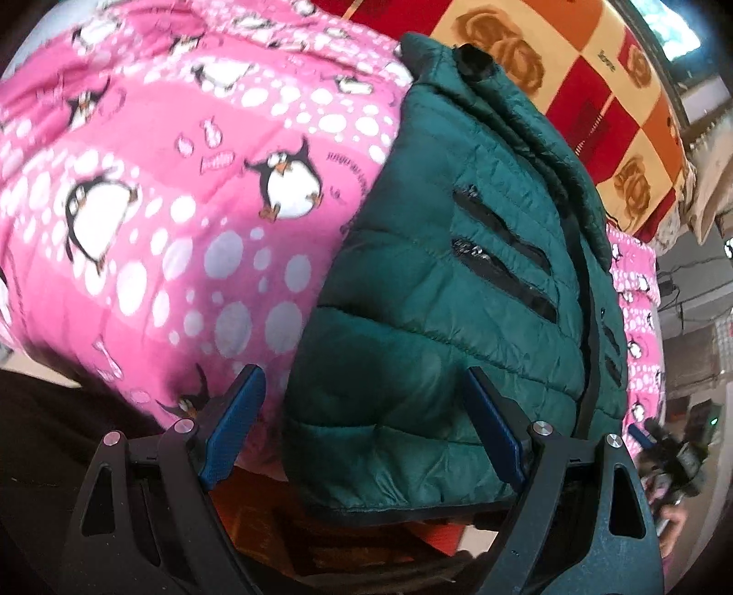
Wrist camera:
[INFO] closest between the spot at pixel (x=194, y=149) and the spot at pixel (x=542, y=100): The spot at pixel (x=194, y=149).
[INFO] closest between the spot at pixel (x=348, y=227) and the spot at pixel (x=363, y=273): The spot at pixel (x=363, y=273).
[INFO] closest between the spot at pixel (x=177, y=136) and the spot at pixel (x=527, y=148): The spot at pixel (x=177, y=136).
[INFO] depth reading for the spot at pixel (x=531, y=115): 24cm.
